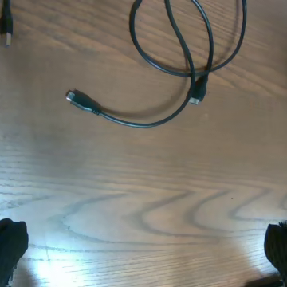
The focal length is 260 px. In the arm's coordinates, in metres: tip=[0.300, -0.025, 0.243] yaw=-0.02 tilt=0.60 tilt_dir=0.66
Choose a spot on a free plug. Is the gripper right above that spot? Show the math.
Free plug: pixel (73, 96)
Where the gripper would land: (50, 152)
Gap right in the picture: about 0.028 m
Gap up in the picture: about 0.070 m
Picture right, in the arm's axes = (cos(yaw), sin(yaw)) = (cos(-0.02), sin(-0.02)) = (1.000, -0.020)
Picture up, in the arm's axes = (-sin(yaw), cos(yaw)) = (0.020, 1.000)
Move = gap right * picture right + gap up * picture up = 0.028 * (1.000, -0.020) + 0.070 * (0.020, 1.000) = (0.029, 0.069) m
Goal = tip + move = (0.300, -0.025) + (0.029, 0.069) = (0.329, 0.044) m
Length of the move = sqrt(0.029^2 + 0.069^2) = 0.075 m
Lined up (within 0.02 m)? 0.075 >= 0.02, so no
